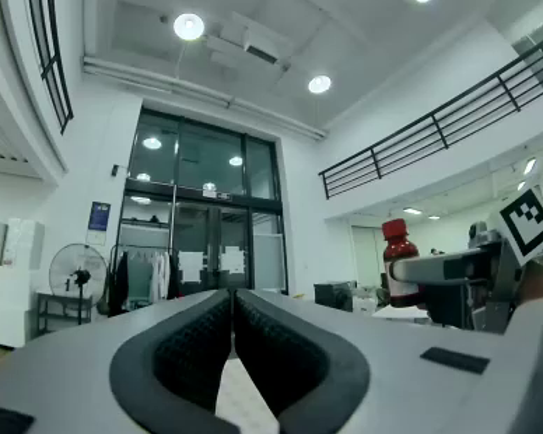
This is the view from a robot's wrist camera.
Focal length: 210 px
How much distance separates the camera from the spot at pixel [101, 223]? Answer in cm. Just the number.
278.1
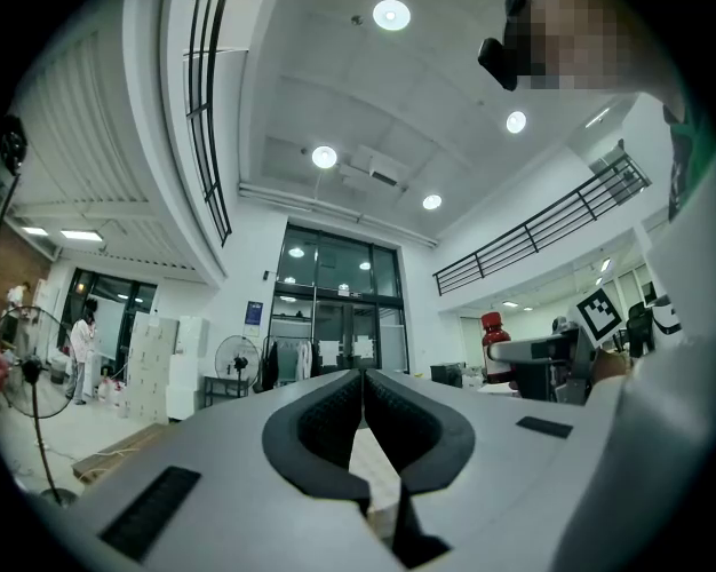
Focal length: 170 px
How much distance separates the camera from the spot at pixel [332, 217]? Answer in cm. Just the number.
501.3
